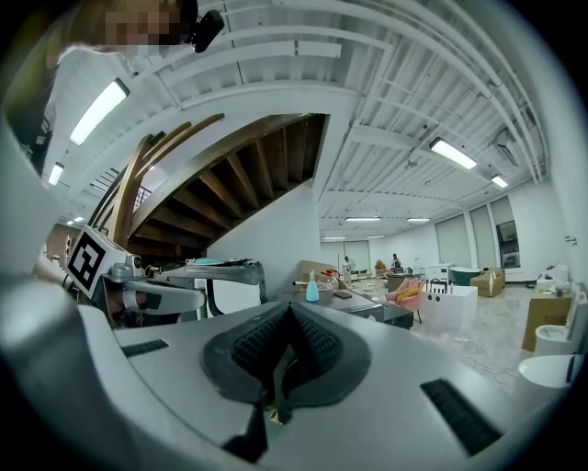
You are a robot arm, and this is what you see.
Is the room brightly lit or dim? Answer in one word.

Bright

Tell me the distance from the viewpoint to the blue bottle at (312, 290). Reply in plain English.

The blue bottle at (312, 290) sits about 0.89 meters away.

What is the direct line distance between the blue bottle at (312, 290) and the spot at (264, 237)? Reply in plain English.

About 1.45 meters.

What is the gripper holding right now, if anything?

It doesn't appear to be holding anything.

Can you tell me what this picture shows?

It is a wide fisheye view of a white, workshop-like room with a wooden staircase, cluttered tables, boxes and ceiling lights, with a dark gripper in the foreground.

